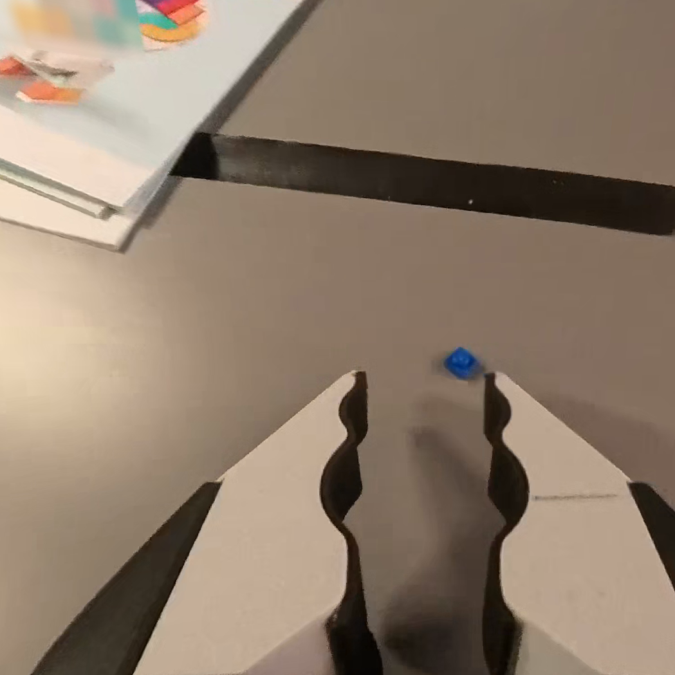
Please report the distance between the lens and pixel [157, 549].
about 0.083 meters

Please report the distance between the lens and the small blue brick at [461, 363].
about 0.163 meters

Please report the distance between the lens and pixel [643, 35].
about 0.237 meters

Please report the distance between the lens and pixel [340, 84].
about 0.248 meters

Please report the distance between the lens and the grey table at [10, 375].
about 0.195 meters

